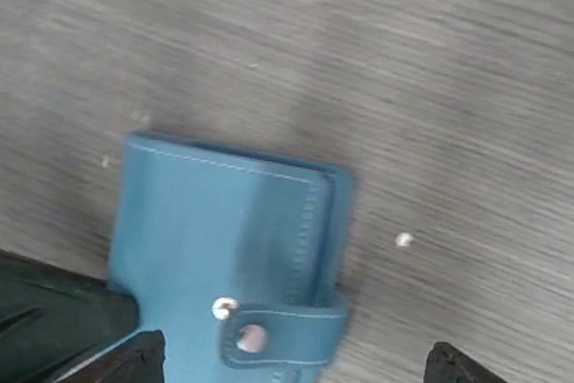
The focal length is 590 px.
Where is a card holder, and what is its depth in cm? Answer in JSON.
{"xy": [231, 235], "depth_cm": 19.1}
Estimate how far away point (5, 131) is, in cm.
22.9
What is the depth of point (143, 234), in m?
0.198
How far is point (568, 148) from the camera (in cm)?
18.0
